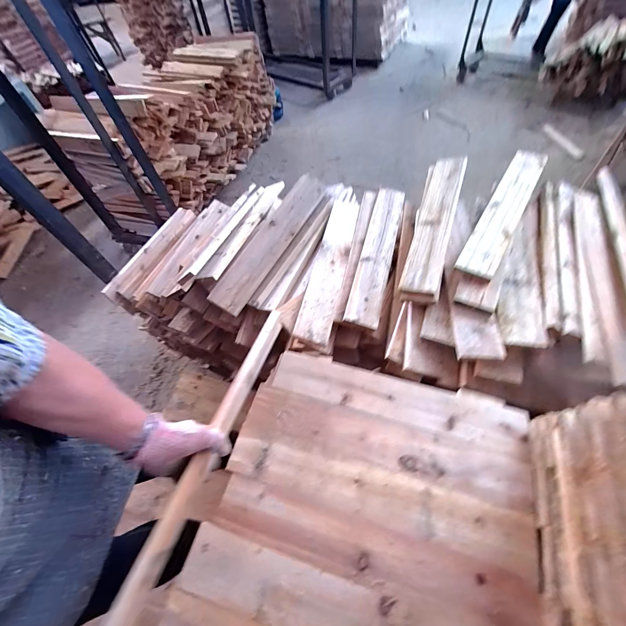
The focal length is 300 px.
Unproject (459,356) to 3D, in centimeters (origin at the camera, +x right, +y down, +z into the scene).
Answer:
(29.8, 8.8, 61.2)

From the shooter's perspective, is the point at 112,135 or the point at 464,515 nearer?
the point at 464,515

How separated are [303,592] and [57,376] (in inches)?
17.38

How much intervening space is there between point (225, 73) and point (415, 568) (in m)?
2.691

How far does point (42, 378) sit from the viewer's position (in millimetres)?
314

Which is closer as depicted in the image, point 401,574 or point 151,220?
point 401,574

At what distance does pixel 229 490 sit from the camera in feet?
1.682

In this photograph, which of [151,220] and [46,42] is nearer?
[46,42]

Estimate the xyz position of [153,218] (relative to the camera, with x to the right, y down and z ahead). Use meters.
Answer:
(-0.974, -0.574, 1.826)

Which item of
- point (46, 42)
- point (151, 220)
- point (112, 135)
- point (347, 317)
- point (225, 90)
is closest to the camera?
point (347, 317)

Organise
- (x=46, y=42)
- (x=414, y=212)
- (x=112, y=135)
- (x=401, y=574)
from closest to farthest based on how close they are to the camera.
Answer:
(x=401, y=574)
(x=414, y=212)
(x=46, y=42)
(x=112, y=135)

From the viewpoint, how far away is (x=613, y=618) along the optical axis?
1.041 feet

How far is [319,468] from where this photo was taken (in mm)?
522

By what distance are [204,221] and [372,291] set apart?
82.3 centimetres

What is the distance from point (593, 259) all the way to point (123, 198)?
2.119m

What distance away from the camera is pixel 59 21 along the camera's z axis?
0.840m

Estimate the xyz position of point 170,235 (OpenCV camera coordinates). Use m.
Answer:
(-0.611, -0.332, 1.289)

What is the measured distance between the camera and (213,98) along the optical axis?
205.6 centimetres

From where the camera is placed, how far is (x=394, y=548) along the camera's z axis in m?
0.459

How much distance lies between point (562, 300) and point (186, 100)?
212.6 centimetres

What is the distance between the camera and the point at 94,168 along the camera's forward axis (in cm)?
161.9

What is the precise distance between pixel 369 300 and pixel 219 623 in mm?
624

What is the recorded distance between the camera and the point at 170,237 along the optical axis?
128.8 cm
